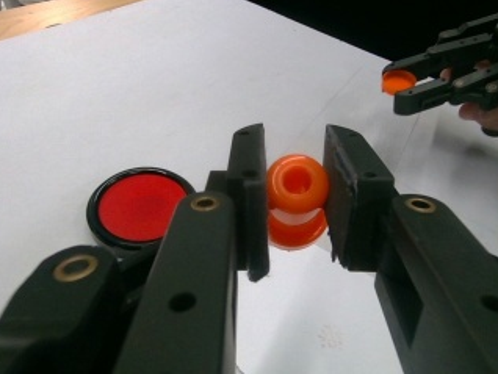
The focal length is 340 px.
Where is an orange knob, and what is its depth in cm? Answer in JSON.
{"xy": [296, 179], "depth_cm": 10.5}
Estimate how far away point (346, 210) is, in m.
0.086
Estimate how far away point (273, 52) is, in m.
0.427
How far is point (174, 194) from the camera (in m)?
0.229
